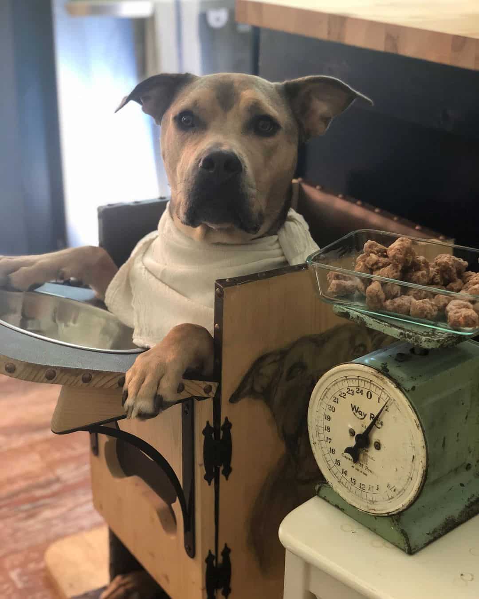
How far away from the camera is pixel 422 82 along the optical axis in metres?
1.31

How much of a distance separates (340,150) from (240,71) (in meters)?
1.45

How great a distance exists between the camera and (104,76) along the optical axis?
2738 mm

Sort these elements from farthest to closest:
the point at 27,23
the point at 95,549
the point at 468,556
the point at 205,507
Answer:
the point at 27,23 → the point at 95,549 → the point at 205,507 → the point at 468,556

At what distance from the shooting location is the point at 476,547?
2.93 feet

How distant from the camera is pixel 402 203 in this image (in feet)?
4.72

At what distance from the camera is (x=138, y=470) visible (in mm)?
1444

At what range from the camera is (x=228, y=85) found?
1.21 meters

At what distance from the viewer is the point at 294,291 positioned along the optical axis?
1056 millimetres

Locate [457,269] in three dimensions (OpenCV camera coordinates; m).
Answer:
(0.27, -0.04, 0.86)

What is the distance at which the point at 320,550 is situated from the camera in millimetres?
884

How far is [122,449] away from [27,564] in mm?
539

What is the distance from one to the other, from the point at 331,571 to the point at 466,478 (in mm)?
231

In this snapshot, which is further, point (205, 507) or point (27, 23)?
point (27, 23)

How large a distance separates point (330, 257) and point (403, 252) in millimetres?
133

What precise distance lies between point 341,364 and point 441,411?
0.45 feet

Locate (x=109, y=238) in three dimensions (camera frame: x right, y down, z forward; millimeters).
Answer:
(-271, -127, 1452)

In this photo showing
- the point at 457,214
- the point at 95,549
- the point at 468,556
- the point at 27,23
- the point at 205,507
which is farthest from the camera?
the point at 27,23

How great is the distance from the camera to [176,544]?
1.22 m

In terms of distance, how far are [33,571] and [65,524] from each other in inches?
6.8

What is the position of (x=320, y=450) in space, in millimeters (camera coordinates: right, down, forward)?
(111, 206, 950)

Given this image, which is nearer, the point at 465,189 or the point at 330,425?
the point at 330,425

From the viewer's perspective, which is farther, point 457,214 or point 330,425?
point 457,214
